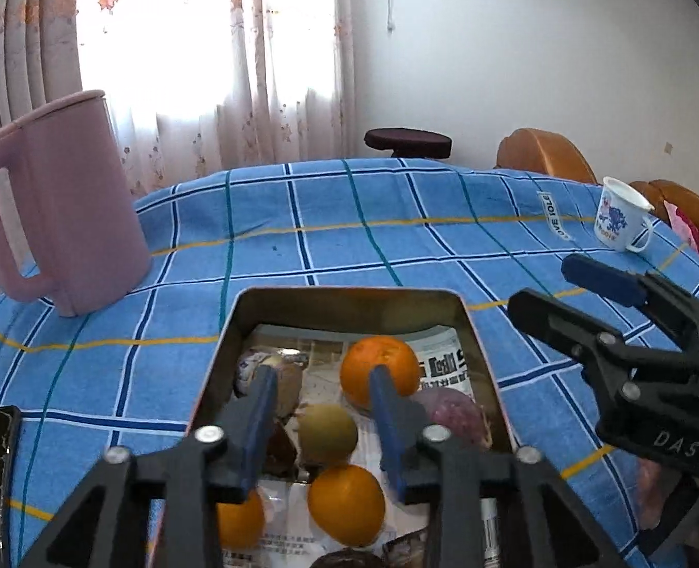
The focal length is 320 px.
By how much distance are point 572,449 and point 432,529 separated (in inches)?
6.76

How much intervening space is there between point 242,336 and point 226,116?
1290mm

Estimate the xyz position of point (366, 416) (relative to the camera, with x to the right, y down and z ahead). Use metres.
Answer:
(0.011, 0.079, 0.177)

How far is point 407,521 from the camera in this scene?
0.406ft

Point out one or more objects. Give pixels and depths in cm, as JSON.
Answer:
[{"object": "pink jug", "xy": [57, 209], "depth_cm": 18.6}, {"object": "yellow-green fruit", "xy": [326, 434], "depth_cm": 11.7}, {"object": "tablecloth", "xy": [330, 231], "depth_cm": 35.9}, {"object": "tin", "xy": [346, 303], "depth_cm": 21.2}]

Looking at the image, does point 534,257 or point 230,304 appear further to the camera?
point 534,257

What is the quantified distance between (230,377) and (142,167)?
0.971 m

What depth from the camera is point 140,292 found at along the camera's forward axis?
0.879 feet

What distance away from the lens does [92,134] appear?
0.193 metres

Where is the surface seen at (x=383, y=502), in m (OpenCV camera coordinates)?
(0.017, 0.097, 0.116)

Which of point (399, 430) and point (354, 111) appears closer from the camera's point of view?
point (399, 430)

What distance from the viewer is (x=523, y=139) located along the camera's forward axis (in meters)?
1.382

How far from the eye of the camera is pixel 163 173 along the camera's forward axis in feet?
3.059

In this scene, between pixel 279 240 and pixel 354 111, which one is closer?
pixel 279 240

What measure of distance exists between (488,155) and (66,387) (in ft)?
8.774

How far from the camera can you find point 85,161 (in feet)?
0.644

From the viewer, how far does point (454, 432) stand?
122 millimetres

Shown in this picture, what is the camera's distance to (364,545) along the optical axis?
109 mm
